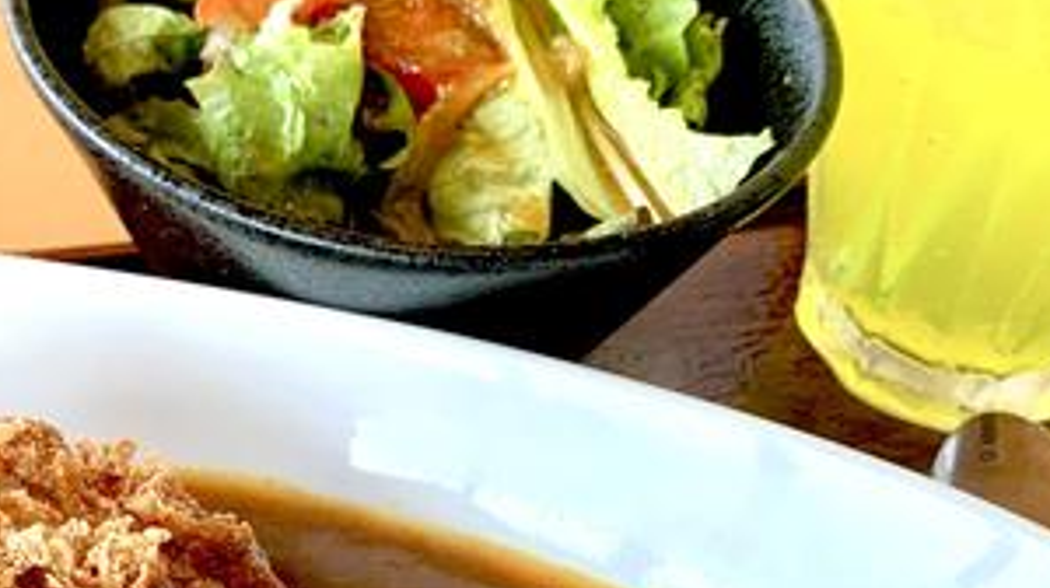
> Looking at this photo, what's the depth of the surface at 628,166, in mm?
About 418 millimeters
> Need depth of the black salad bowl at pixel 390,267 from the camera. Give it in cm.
About 37.9 centimeters
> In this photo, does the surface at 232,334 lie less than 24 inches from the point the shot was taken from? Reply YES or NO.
YES
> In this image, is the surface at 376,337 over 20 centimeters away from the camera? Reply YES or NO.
YES
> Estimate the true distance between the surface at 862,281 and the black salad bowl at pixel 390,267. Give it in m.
About 0.100 meters
